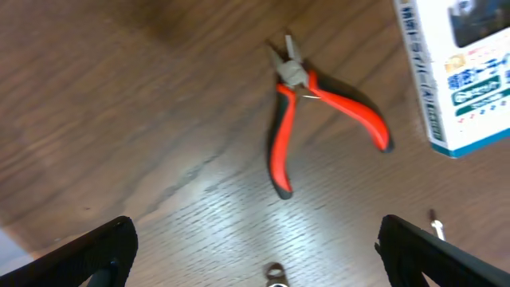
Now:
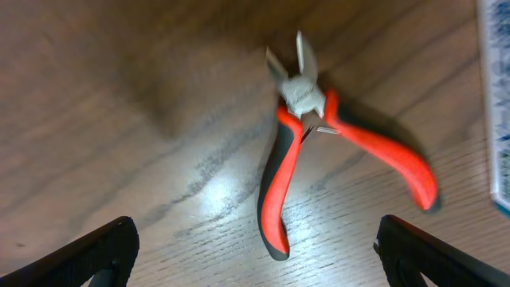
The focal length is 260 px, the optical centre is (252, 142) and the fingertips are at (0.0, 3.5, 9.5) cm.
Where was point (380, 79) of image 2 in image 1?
[342, 61]
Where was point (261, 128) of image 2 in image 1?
[266, 101]
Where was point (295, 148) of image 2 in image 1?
[291, 109]
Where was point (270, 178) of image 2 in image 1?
[275, 135]
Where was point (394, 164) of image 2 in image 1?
[360, 119]
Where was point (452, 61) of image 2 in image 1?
[386, 47]
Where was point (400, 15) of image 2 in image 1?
[349, 21]
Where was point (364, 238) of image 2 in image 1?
[345, 181]
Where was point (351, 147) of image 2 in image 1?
[329, 110]
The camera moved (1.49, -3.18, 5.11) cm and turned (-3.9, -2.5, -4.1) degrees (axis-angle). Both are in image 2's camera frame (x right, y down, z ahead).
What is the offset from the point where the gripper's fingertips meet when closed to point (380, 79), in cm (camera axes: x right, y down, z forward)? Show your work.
Match in image 1: (342, 61)
Lens distortion: small
Corrected for the turn = (342, 61) rotated by (3.9, 2.5, 4.1) degrees = (364, 47)
Shift in y = 47 - 79 = -32 px
Pixels from centre = 47 - 142 = -95 px
Depth = (focal length * move down - pixels from centre * move ahead) / shift = (260 * (-3.18) - (-95) * 5.11) / (-32) = (-826.8 - (-485.45)) / (-32) = -341.35 / (-32) = 10.7 cm
Right of the camera = (x - centre x) * depth / focal length = (380 - 252) * 10.7 / 260 = 5.3 cm
Down from the camera = (y - centre y) * depth / focal length = (79 - 142) * 10.7 / 260 = -2.6 cm
Offset = (right, down, depth) - fingertips = (5.3, -2.6, 10.7) - (0.0, 3.5, 9.5) = (5.3, -6.1, 1.2) cm
Between the fingers? no
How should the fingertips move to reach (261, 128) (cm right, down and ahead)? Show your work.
Match in image 1: (266, 101)
Lens distortion: small
Corrected for the turn = (266, 101) rotated by (3.9, 2.5, 4.1) degrees = (281, 84)
Shift in y = 84 - 128 = -44 px
Pixels from centre = 84 - 142 = -58 px
Depth = (focal length * move down - pixels from centre * move ahead) / shift = (260 * (-3.18) - (-58) * 5.11) / (-44) = (-826.8 - (-296.38)) / (-44) = -530.42 / (-44) = 12.1 cm
Right of the camera = (x - centre x) * depth / focal length = (261 - 252) * 12.1 / 260 = 0.4 cm
Down from the camera = (y - centre y) * depth / focal length = (128 - 142) * 12.1 / 260 = -0.7 cm
Offset = (right, down, depth) - fingertips = (0.4, -0.7, 12.1) - (0.0, 3.5, 9.5) = (0.4, -4.2, 2.6) cm
Between the fingers? no
